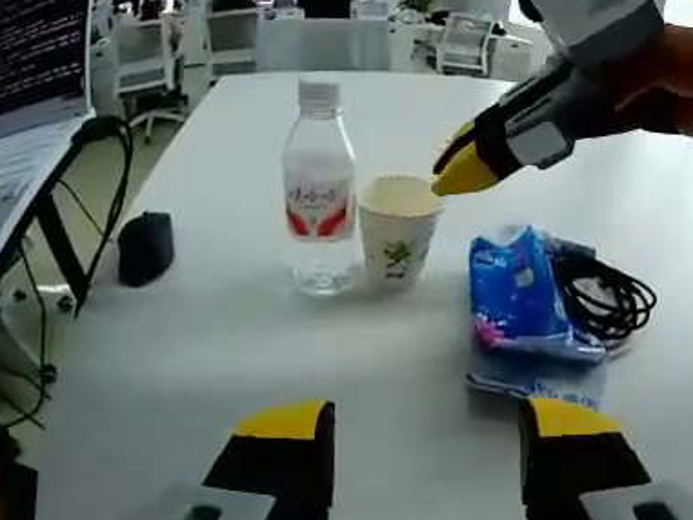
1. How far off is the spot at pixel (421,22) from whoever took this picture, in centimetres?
312.7 centimetres
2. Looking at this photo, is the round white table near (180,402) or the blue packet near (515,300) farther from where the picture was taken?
The blue packet
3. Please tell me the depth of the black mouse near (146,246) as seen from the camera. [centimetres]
33.4 centimetres
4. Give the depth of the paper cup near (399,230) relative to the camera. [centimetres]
28.7 centimetres
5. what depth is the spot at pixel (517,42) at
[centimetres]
288.5 centimetres
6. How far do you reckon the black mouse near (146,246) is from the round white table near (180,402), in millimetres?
161 millimetres
